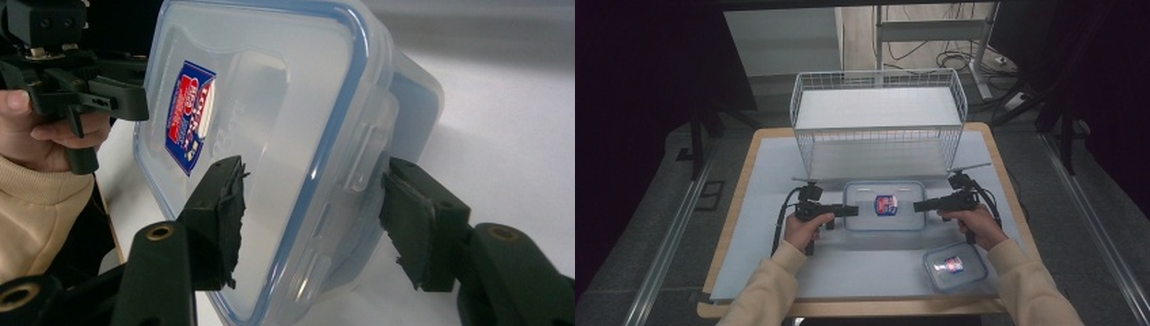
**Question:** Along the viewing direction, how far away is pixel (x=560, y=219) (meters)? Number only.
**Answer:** 0.111

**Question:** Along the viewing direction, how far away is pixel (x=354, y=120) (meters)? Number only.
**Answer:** 0.074

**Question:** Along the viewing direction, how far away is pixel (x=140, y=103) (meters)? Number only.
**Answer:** 0.202

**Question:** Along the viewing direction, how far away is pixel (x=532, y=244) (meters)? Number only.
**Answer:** 0.061

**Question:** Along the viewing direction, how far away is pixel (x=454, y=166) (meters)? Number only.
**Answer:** 0.141

